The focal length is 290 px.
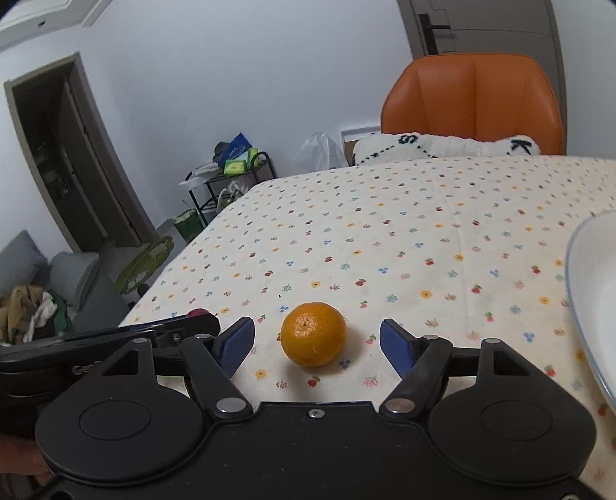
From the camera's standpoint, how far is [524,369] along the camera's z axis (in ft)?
0.205

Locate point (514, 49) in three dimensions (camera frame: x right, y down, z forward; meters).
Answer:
(1.019, -1.057, 0.922)

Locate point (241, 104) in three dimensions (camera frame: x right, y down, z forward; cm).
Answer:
(-48.3, -95.8, 162.5)

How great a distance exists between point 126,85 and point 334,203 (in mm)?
2483

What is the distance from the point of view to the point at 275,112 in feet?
5.277

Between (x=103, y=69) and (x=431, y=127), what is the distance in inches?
107.01

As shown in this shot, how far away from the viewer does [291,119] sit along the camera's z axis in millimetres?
1617

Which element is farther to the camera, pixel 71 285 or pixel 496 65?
pixel 71 285

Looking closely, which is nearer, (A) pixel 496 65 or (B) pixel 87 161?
(A) pixel 496 65

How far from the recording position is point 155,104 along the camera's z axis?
1.756 meters

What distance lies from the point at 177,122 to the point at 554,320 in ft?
7.619

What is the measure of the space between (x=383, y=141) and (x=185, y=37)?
67.63 inches

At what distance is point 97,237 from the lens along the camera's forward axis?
2818 mm

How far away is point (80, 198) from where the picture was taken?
8.273 ft

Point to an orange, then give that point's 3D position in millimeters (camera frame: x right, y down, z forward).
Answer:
(313, 332), at (-2, 44, 154)

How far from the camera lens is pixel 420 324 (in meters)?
0.172

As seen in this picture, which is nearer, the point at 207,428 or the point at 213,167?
the point at 207,428

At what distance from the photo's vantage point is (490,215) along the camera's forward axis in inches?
9.42
